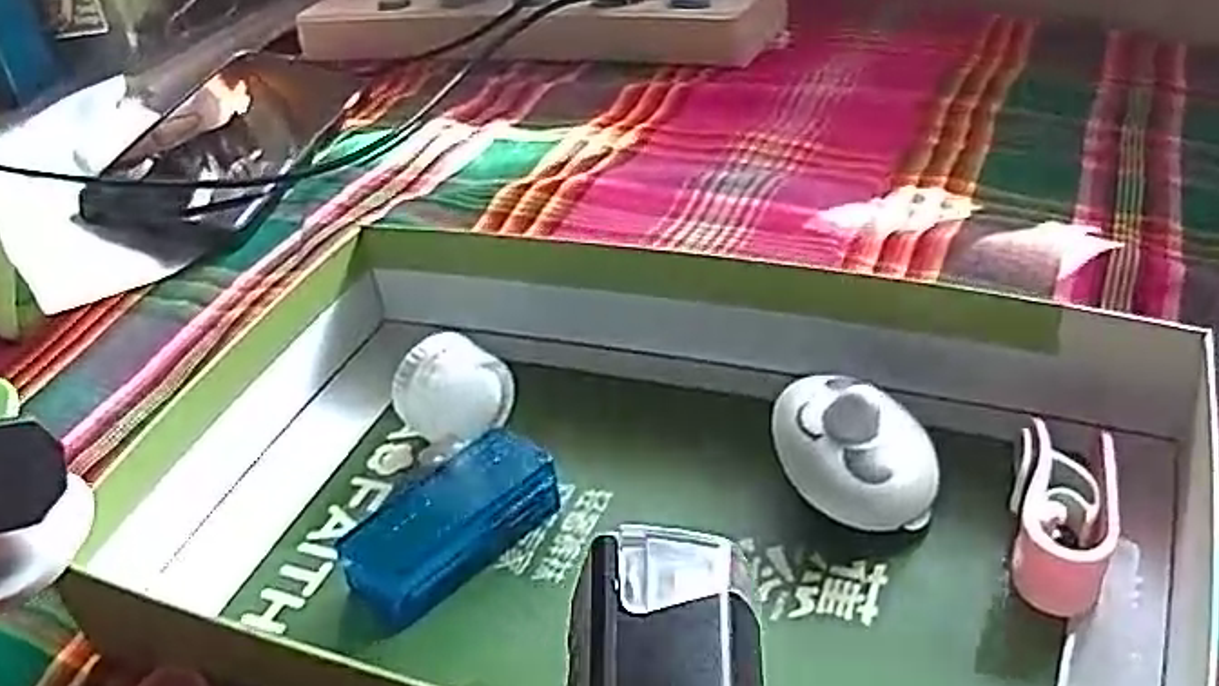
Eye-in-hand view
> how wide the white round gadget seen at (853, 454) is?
About 37 mm
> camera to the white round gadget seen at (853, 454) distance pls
About 246 mm
